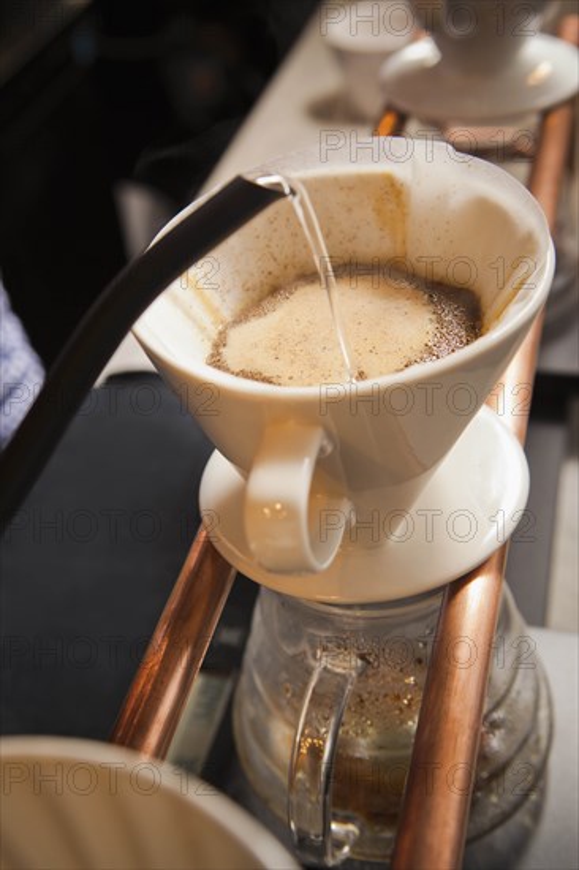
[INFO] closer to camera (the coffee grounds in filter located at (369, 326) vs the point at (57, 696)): coffee grounds in filter located at (369, 326)
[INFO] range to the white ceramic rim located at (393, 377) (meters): 0.383
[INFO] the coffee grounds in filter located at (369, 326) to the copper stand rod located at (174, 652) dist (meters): 0.109
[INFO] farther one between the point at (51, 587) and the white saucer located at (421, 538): point at (51, 587)
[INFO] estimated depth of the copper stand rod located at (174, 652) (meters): 0.429
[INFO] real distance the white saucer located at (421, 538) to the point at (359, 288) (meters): 0.078
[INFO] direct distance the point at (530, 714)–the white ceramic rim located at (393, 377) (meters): 0.159
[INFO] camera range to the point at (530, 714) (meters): 0.491
